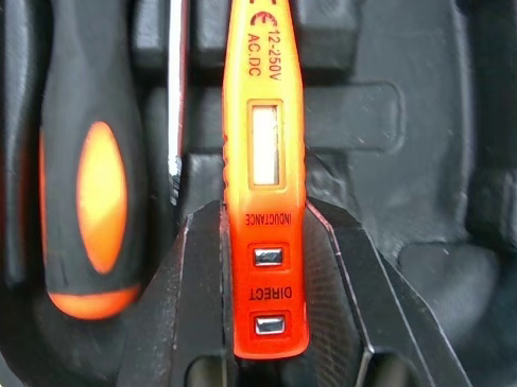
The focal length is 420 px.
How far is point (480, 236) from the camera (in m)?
0.113
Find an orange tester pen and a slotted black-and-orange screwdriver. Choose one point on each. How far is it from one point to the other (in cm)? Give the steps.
Orange tester pen: at (262, 137), depth ≈ 9.3 cm
Slotted black-and-orange screwdriver: at (89, 191), depth ≈ 9.9 cm
Difference in the image plane ≈ 4.3 cm
Depth difference = 9.9 − 9.3 = 0.6 cm
Total distance = √(difference in the image plane² + depth difference²) = √(4.3² + 0.6²) = 4.3 cm
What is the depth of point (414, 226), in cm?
11.3
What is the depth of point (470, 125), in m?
0.115
